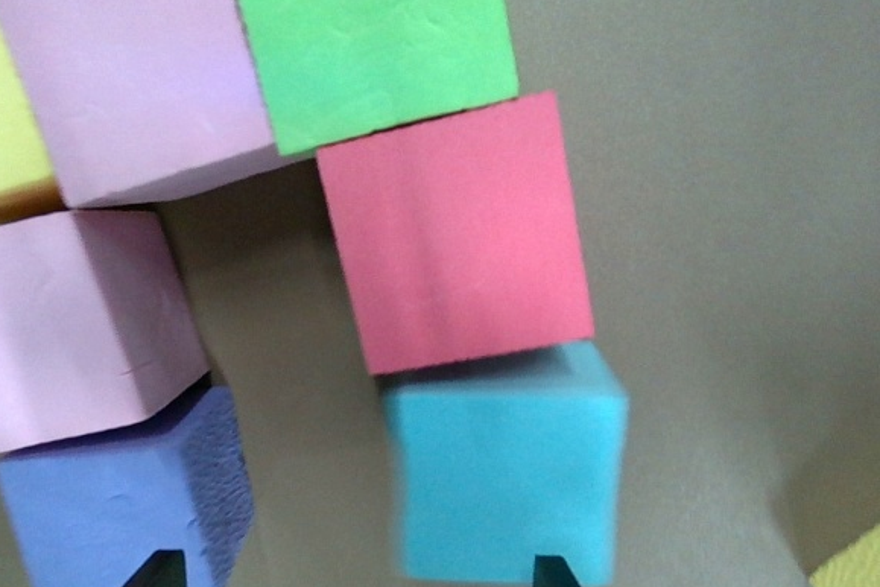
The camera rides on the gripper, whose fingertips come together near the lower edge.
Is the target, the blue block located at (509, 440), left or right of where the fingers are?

The answer is right.

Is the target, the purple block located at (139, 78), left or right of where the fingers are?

The answer is left.

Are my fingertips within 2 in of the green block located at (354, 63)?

No

